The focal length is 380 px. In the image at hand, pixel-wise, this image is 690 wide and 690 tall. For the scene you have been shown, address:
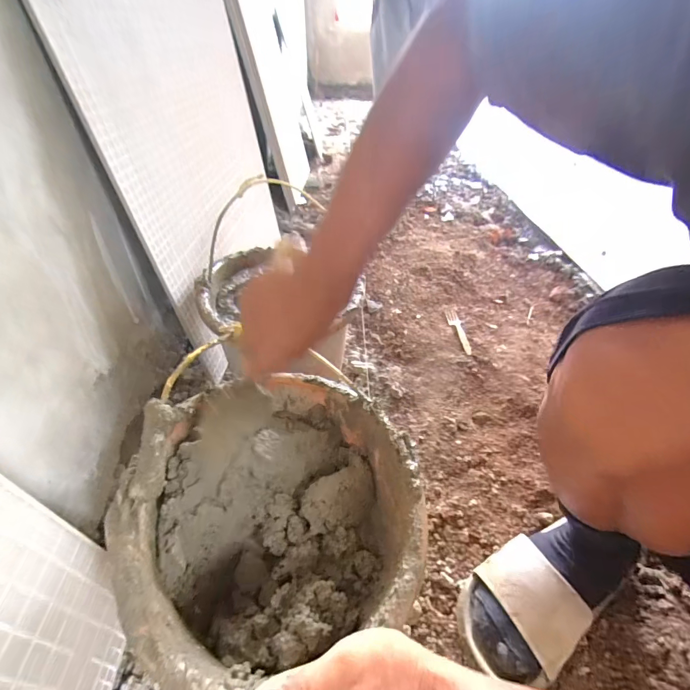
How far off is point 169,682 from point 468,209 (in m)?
1.457

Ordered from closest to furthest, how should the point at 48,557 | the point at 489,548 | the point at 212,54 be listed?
the point at 48,557 < the point at 489,548 < the point at 212,54

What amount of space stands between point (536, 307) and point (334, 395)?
2.318 ft

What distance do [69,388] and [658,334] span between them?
514 mm

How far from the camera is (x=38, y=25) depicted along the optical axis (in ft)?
1.164

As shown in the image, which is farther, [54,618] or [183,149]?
[183,149]

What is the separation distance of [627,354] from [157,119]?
0.623m

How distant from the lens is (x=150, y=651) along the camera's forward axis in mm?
243

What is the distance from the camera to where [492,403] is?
0.690 meters

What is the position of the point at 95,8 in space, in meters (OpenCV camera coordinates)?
(-0.282, -0.379, 0.425)

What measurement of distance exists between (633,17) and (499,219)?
1249 mm

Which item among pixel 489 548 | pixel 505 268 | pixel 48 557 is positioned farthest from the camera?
pixel 505 268

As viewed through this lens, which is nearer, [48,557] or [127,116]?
[48,557]

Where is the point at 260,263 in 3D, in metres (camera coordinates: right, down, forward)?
(-0.153, -0.148, 0.682)

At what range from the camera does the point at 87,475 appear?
43.3 cm

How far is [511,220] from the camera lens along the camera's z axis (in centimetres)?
131.6

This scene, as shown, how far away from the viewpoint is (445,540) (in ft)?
1.650

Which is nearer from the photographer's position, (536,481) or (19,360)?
(19,360)

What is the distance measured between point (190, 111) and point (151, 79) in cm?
10.9

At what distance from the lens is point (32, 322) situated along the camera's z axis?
0.364 m

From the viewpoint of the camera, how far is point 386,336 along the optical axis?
2.738 ft

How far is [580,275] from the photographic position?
38.75 inches

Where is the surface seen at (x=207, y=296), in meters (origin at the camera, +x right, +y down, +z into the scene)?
(-0.197, -0.069, 0.539)
